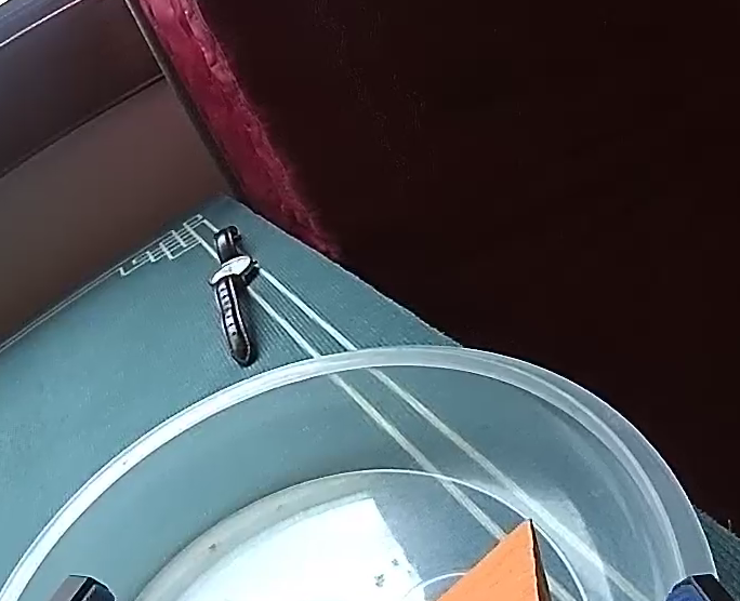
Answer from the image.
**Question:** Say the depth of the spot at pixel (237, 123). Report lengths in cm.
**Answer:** 44.4 centimeters.

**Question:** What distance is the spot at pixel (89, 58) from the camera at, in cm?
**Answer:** 56.6 centimeters.

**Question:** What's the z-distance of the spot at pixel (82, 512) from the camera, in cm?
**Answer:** 22.5 centimeters.

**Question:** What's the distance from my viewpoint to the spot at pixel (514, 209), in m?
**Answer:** 0.470 meters.

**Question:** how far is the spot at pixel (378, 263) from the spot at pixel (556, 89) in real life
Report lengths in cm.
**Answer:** 18.6 centimeters.

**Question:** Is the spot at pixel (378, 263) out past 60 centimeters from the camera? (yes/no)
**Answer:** No.

